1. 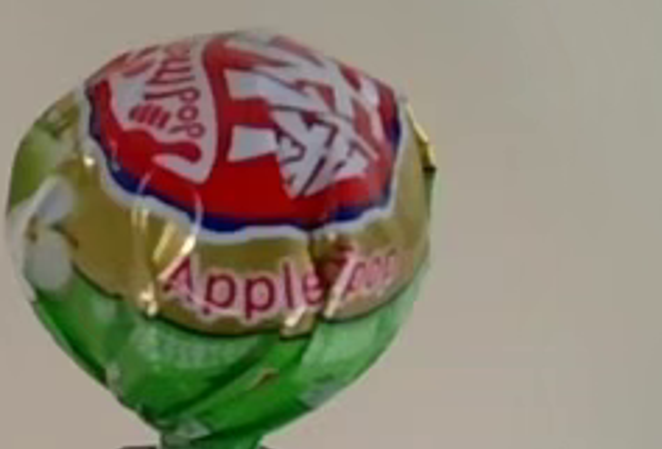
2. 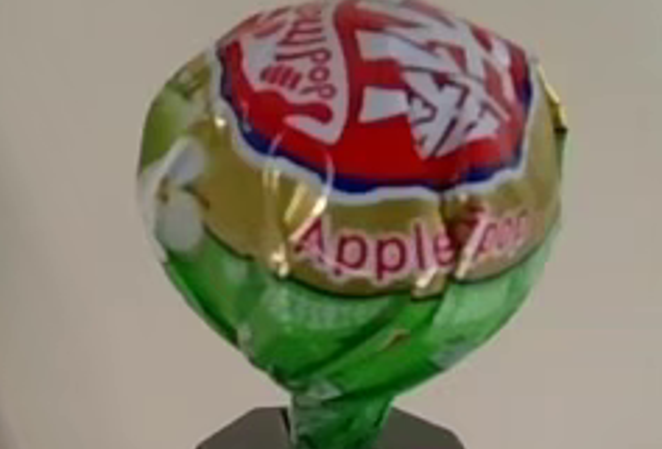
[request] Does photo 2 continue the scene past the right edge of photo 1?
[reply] no
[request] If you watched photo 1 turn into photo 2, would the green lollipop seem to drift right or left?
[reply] right
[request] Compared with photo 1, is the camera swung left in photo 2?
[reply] yes
